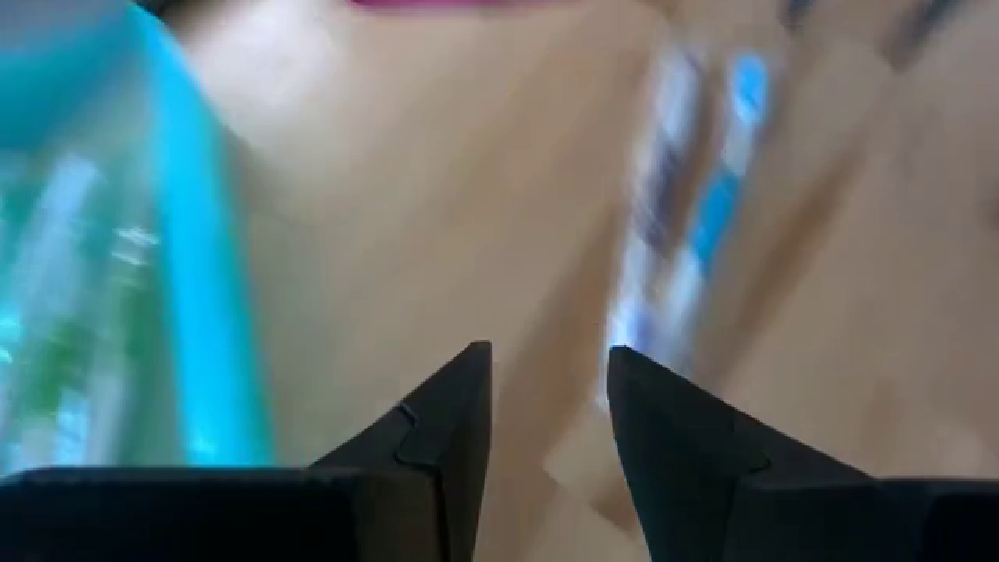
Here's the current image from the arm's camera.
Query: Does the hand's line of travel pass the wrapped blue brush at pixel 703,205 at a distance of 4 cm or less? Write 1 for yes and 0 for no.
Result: 0
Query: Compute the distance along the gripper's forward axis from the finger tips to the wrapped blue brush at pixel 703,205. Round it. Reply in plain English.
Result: I'd say 15 cm.
